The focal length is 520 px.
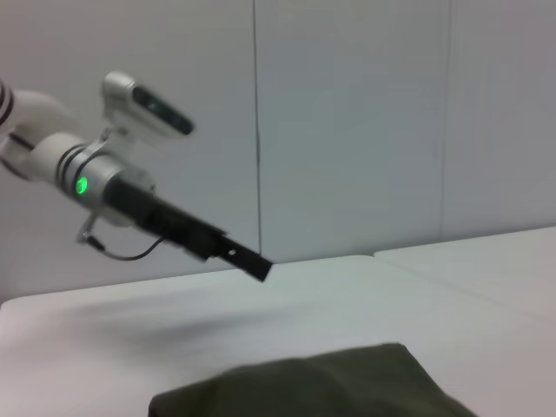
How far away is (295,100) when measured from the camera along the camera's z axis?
0.89 meters

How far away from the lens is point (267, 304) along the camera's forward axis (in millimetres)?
716

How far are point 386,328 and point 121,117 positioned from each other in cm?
38.4

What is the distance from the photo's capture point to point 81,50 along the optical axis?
2.464 feet

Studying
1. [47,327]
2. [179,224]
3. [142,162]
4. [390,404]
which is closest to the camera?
[390,404]

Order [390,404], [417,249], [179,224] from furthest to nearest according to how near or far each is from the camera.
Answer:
[417,249]
[179,224]
[390,404]

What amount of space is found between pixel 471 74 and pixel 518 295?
480mm

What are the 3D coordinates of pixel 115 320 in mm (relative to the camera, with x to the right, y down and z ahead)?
(-212, 140, 670)

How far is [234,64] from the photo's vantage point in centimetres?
83.8

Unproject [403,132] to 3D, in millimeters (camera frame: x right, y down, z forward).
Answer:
(225, -145, 988)

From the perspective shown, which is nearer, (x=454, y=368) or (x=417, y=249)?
(x=454, y=368)

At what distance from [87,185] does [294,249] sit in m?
0.47

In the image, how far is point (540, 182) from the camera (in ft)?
3.76

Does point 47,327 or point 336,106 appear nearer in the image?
point 47,327

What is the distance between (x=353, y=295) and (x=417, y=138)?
39.8 centimetres

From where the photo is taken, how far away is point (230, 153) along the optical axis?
0.86 metres

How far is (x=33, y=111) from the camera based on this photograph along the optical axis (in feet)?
1.86

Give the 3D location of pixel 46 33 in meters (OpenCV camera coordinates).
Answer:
(-0.326, -0.243, 0.731)

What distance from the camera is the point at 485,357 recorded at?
53.7cm

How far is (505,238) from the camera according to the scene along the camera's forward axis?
1.08 metres

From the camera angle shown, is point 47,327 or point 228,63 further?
point 228,63

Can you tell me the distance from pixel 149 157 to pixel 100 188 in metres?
0.29

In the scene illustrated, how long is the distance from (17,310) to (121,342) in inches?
8.27
